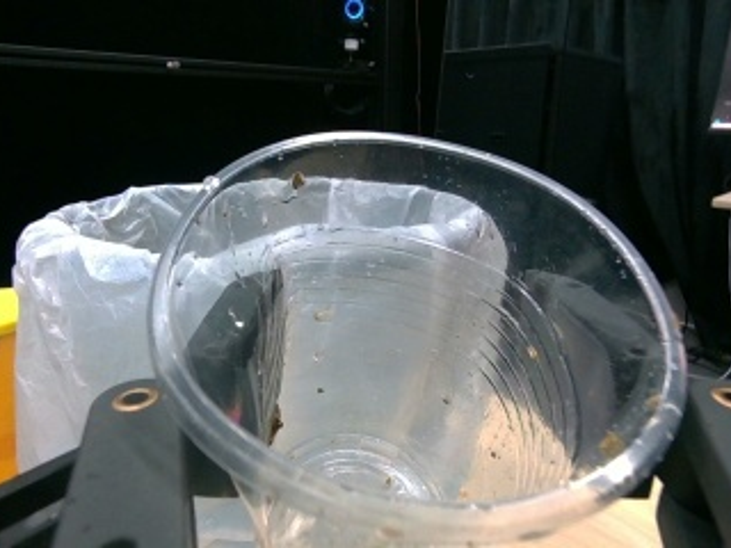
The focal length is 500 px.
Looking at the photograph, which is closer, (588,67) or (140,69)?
(140,69)

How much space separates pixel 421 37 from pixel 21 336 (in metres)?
1.688

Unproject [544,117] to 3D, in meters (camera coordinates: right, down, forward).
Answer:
(0.552, -0.482, 1.534)

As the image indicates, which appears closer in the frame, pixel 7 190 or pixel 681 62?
pixel 7 190

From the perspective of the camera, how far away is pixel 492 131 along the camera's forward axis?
5.376ft

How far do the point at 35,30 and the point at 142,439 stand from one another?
123.6cm

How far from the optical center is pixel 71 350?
174 millimetres

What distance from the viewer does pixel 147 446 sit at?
0.062 m

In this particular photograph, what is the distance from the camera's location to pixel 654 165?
6.353 ft

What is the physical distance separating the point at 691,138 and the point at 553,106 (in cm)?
70.2

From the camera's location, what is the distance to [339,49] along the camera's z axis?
1525 millimetres

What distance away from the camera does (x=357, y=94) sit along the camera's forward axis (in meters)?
1.594

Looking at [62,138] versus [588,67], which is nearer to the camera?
[62,138]

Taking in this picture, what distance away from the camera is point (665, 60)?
6.089 ft

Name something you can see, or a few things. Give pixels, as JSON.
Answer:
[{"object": "clear plastic cup", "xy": [412, 343]}]

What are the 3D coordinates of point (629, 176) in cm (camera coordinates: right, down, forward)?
(107.2, -39.5, 202.6)

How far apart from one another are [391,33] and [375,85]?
16.1 centimetres

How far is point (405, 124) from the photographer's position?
1.683 meters
